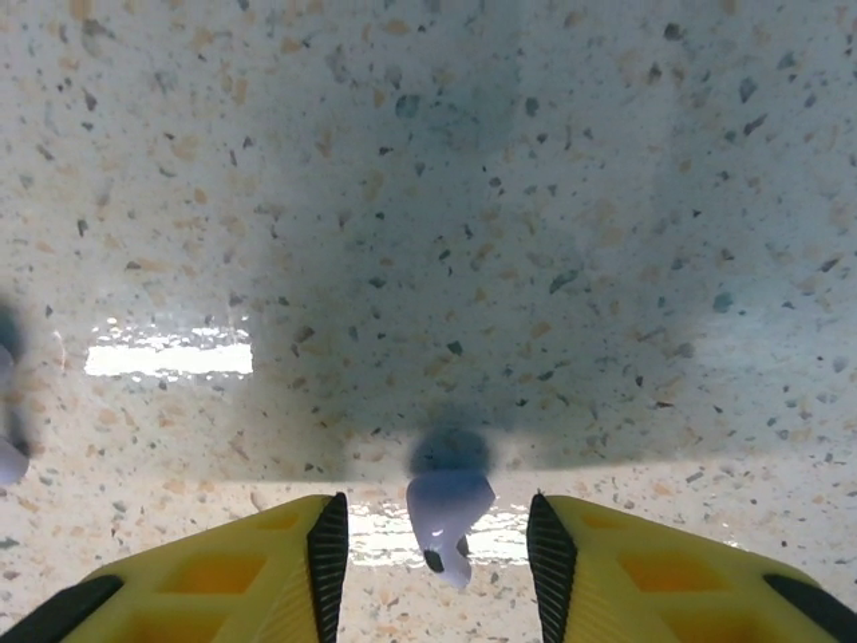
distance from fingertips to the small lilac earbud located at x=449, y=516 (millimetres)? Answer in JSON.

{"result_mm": 2}

